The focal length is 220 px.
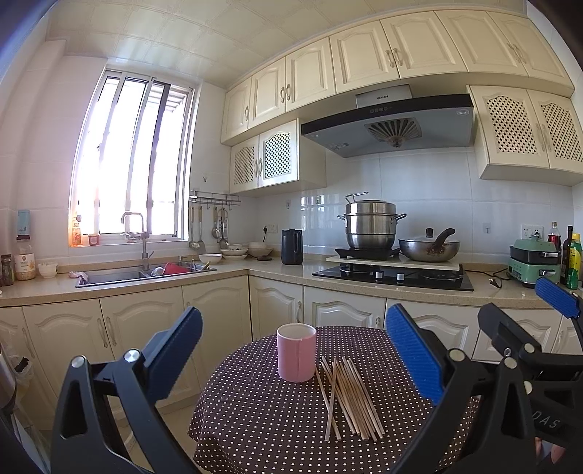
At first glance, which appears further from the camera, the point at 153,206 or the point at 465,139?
the point at 153,206

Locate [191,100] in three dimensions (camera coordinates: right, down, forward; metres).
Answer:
(-0.869, -1.224, 1.485)

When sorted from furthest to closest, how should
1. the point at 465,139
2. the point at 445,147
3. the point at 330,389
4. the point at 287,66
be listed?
the point at 287,66, the point at 445,147, the point at 465,139, the point at 330,389

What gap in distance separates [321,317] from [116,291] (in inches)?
35.95

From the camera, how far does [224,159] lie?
5.670 feet

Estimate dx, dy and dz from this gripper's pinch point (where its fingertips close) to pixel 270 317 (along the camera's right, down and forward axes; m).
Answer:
(-0.121, 0.372, 1.058)

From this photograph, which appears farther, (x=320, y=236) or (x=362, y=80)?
(x=320, y=236)

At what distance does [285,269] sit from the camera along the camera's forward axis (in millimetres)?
1265

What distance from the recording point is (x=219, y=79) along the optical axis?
1.49 meters

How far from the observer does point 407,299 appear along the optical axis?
729mm

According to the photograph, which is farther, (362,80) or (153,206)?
(153,206)

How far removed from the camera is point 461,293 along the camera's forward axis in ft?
2.05

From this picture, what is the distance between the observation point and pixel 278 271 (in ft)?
3.88

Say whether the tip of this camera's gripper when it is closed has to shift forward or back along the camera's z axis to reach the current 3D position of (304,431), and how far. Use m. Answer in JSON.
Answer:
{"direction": "forward", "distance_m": 0.126}

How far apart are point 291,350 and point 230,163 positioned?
5.656 ft

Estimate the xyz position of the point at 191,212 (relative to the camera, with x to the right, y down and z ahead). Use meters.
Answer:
(-0.753, -0.236, 1.533)

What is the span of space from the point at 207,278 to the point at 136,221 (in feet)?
2.42

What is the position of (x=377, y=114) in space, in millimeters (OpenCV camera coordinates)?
(371, -565, 815)

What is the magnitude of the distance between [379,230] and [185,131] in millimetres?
1601

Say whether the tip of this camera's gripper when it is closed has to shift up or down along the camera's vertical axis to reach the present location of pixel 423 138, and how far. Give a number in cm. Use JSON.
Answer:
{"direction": "up", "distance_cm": 61.1}

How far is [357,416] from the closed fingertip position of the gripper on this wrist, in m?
0.31

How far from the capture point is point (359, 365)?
0.44 metres

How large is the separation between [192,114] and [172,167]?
0.48 metres

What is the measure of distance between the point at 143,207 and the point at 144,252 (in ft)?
1.28

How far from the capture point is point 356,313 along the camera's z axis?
86.7 centimetres

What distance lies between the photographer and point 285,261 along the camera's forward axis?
4.644 ft

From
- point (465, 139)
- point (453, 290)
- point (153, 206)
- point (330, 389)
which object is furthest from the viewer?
point (153, 206)
